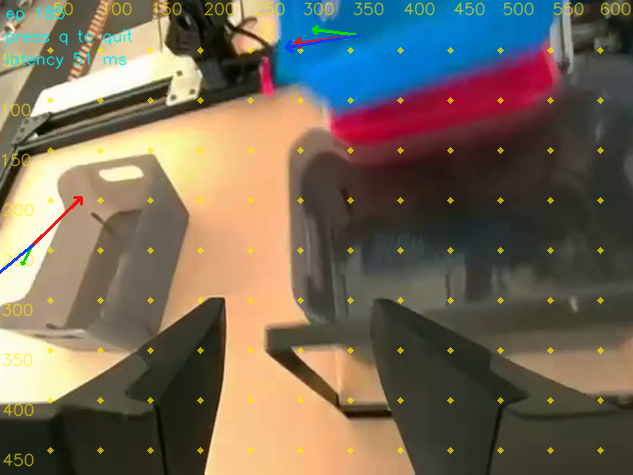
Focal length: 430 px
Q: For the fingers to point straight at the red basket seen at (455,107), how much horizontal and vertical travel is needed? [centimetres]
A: 11.8 cm right / 4.3 cm up
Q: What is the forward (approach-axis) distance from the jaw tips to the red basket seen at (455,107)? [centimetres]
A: 19.9 cm
